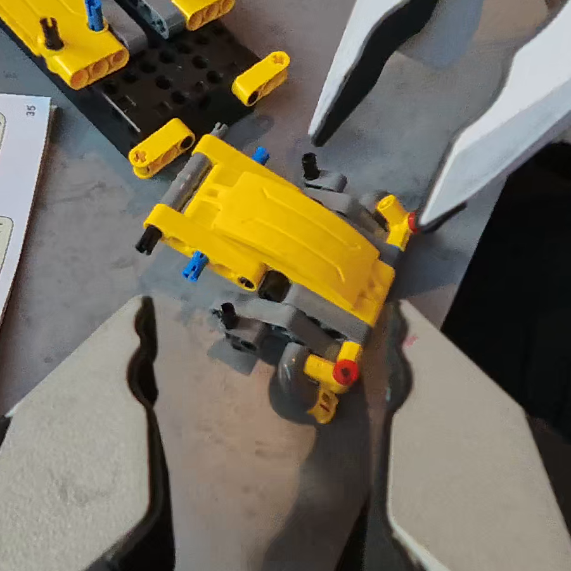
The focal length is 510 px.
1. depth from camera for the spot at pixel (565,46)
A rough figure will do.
The camera is 6 inches from the spot at pixel (565,46).
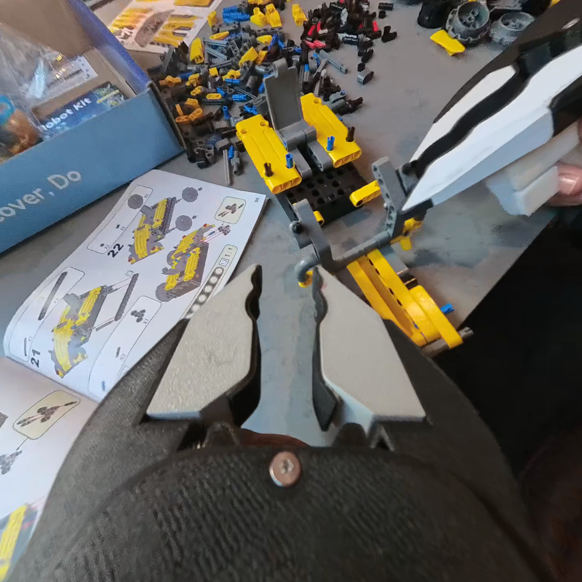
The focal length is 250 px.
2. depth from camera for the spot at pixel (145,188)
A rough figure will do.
The camera is 9 inches from the spot at pixel (145,188).
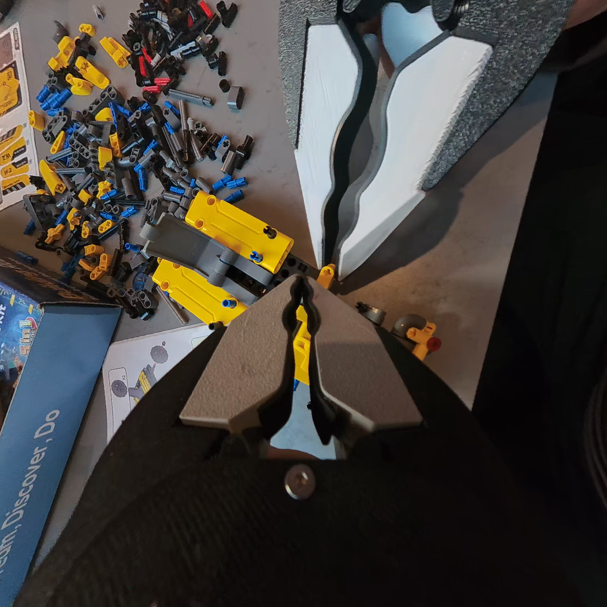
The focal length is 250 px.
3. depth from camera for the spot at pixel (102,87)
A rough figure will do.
The camera is 9 inches from the spot at pixel (102,87).
